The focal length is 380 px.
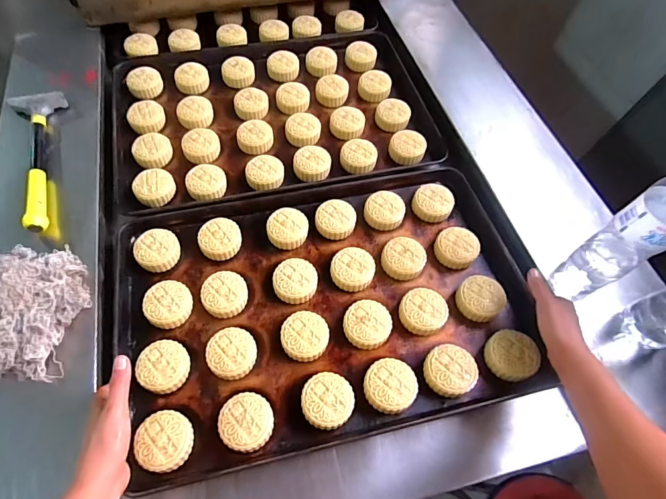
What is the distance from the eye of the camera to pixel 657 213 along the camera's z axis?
1.605 ft

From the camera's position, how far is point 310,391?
486 millimetres

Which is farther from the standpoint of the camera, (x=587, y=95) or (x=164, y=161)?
(x=587, y=95)

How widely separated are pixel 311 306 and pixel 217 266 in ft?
0.55

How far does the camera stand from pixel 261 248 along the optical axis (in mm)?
629

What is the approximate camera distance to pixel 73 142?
67.8 centimetres

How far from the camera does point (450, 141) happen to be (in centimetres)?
75.4

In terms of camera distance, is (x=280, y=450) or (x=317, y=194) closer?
(x=280, y=450)

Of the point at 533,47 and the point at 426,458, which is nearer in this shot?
the point at 426,458

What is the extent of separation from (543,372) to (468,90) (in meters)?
0.56

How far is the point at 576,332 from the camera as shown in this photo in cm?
48.5

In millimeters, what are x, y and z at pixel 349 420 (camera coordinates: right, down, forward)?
(21, 222, 489)

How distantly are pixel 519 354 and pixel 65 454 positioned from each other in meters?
0.60

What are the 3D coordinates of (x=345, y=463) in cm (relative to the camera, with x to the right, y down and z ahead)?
(1.5, 27.8, 48.6)

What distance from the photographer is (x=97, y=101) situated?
0.74 metres

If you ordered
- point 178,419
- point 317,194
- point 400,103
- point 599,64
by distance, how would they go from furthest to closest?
point 599,64 > point 400,103 > point 317,194 > point 178,419

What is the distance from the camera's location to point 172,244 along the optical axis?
1.947ft

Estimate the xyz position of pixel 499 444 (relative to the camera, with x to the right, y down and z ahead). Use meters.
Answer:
(0.226, 0.267, 0.523)

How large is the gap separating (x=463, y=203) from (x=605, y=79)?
0.88 metres

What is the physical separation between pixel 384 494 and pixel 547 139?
0.66 meters

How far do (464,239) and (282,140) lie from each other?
383mm

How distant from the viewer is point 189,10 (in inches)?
33.39

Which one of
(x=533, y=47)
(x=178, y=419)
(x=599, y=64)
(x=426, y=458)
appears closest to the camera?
(x=178, y=419)
